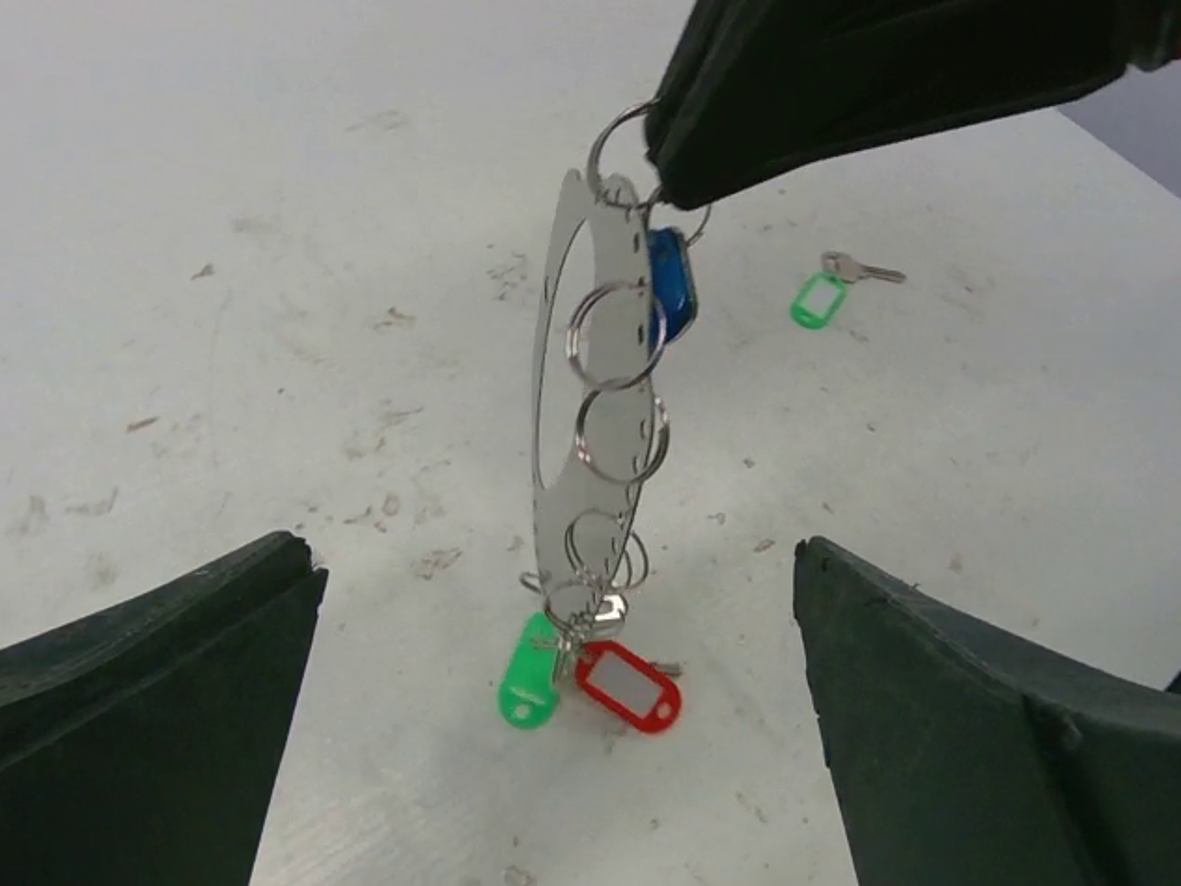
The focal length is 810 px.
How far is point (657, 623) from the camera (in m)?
0.34
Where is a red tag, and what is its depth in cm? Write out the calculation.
Pixel: (624, 681)
Edge pixels: (583, 653), (675, 719)
Size in the image = sqrt((675 - 583)^2 + (719 - 653)^2) = 113 px
Physical size: about 4.4 cm
Depth = focal length * physical size / size in the image = 810 * 4.4 / 113 = 31.5 cm
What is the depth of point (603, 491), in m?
0.19
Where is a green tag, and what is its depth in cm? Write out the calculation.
Pixel: (530, 698)
Edge pixels: (527, 622), (527, 728)
Size in the image = 728 - 622 = 106 px
Physical size: about 4.0 cm
Depth = focal length * physical size / size in the image = 810 * 4.0 / 106 = 30.6 cm
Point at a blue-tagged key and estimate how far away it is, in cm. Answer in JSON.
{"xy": [666, 243], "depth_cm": 17.0}
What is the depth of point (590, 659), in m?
0.31
